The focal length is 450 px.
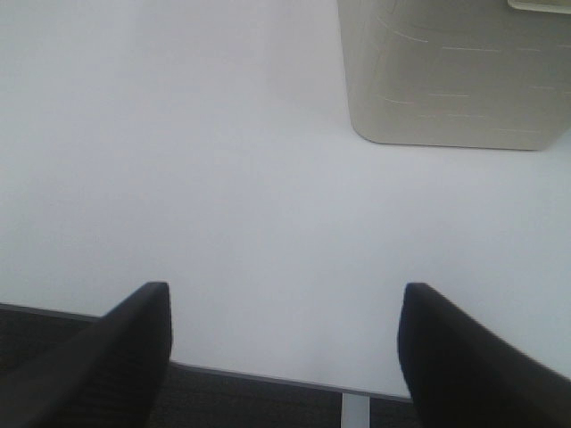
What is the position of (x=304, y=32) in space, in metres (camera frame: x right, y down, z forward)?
(0.023, -0.198, 0.534)

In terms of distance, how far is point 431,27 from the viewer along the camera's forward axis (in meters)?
0.294

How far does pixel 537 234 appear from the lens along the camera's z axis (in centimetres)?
38.6

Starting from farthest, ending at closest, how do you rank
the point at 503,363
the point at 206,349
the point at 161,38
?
the point at 161,38
the point at 206,349
the point at 503,363

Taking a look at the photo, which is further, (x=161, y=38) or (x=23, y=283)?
(x=161, y=38)

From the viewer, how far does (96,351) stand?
0.266ft

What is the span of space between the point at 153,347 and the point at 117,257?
0.886ft

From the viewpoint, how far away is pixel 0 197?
0.382 metres

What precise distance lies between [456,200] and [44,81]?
42.3 centimetres

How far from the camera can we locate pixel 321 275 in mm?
353

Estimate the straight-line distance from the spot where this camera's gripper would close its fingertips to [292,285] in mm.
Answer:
228

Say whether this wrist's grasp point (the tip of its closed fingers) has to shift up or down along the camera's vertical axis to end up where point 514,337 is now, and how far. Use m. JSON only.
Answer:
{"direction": "down", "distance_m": 0.070}

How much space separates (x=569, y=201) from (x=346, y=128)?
213 mm

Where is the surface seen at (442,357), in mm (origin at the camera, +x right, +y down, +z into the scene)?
(33, 34, 95)

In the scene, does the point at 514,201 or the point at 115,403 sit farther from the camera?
the point at 514,201

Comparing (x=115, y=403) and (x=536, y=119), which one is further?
(x=536, y=119)

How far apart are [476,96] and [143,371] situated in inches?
13.46

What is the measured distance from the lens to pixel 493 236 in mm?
383

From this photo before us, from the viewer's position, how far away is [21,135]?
0.421 m

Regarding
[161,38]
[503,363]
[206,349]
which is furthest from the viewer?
[161,38]

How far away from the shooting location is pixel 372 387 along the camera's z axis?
30.1 cm

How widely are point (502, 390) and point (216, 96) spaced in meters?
0.428

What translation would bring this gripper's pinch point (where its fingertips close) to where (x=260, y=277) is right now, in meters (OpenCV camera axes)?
(-0.020, 0.031, 0.228)

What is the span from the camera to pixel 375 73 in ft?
1.159

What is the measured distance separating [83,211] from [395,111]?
0.916 feet

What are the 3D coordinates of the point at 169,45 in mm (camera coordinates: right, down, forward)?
(-131, -173, 504)

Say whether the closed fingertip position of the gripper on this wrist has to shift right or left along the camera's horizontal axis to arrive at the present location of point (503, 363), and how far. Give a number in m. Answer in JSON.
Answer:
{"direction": "right", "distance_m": 0.038}
